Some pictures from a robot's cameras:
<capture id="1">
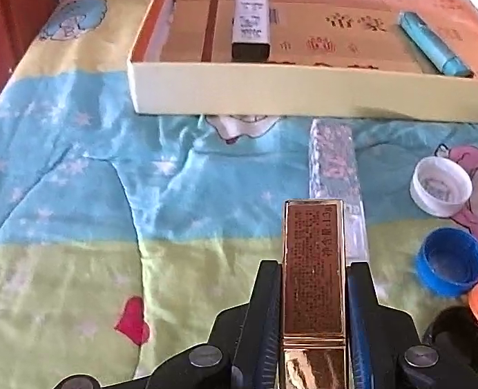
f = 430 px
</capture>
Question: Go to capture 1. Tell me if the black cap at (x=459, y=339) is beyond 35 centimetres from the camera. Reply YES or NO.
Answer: NO

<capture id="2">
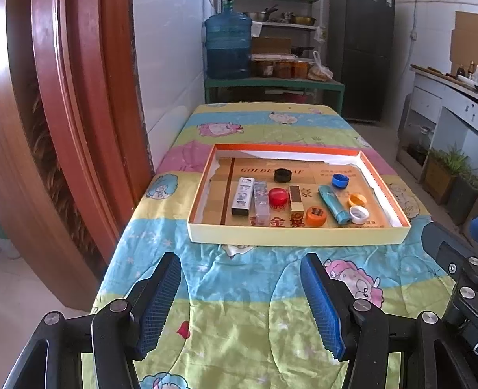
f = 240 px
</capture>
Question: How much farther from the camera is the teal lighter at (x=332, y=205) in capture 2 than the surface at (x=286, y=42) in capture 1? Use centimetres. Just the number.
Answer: 6.0

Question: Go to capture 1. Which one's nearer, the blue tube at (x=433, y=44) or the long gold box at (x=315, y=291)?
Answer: long gold box

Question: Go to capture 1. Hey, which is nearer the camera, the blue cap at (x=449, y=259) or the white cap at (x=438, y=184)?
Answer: blue cap

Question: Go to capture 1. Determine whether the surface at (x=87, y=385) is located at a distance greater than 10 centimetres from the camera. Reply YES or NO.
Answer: NO

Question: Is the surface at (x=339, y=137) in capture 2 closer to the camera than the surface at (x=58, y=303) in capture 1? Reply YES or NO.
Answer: NO

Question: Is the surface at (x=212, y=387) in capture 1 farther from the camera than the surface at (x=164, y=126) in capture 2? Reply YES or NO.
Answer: NO

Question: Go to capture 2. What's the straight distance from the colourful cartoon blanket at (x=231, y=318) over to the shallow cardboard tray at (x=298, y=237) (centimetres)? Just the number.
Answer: 12.4

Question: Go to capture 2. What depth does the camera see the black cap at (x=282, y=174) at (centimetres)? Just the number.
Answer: 40.6

